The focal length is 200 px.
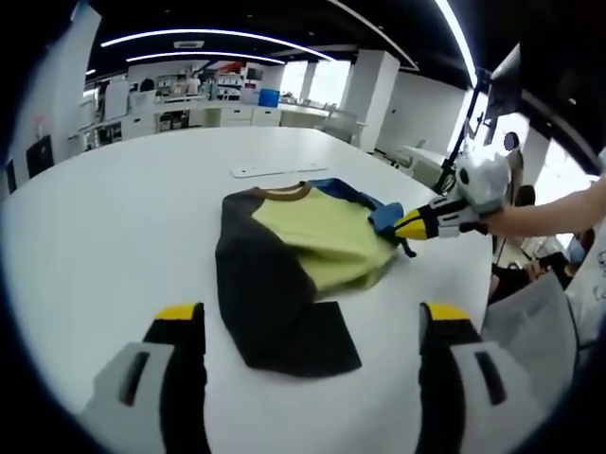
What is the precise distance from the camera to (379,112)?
3.88 meters

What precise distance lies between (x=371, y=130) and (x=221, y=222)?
181.86 inches

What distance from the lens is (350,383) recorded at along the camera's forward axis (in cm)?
15.1

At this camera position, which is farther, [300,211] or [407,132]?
[407,132]

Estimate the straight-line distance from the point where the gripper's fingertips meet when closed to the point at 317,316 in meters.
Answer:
0.10

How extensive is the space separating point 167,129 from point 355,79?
4457 mm

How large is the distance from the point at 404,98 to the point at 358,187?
507.3cm

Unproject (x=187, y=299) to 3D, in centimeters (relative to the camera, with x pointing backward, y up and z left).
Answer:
(-18.6, -9.0, 14.4)

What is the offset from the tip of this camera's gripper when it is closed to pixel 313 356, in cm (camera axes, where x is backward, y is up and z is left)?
(-4.2, -8.4, -0.6)

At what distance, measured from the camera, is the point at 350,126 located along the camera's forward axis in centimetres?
274.5

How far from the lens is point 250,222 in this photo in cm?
26.1

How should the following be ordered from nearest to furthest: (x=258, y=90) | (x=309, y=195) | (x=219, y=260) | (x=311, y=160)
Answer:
1. (x=219, y=260)
2. (x=309, y=195)
3. (x=311, y=160)
4. (x=258, y=90)

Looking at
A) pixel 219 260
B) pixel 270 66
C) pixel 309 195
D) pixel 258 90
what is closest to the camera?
pixel 219 260

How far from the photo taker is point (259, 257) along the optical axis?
0.22 meters

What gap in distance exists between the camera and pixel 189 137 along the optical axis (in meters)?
0.65

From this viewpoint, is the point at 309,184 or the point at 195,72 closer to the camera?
the point at 309,184

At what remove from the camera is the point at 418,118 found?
12.704ft

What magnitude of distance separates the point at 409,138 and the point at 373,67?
1.97 m

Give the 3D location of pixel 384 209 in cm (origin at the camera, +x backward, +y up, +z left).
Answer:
(-35.5, 2.3, -13.9)

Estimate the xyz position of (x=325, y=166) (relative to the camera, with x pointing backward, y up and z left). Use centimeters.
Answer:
(-62.2, 17.6, -4.6)

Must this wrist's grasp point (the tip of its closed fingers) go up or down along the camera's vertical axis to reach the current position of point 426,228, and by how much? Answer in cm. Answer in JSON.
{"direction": "up", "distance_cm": 4.1}

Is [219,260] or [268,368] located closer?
[268,368]

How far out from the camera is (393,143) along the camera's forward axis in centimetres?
457.6

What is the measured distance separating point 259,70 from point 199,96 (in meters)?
2.07

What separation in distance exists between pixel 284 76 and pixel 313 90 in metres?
1.78

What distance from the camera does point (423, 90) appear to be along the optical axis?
349.6 cm

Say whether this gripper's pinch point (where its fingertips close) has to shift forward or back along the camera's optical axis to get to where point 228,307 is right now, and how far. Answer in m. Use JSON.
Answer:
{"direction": "forward", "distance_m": 0.053}
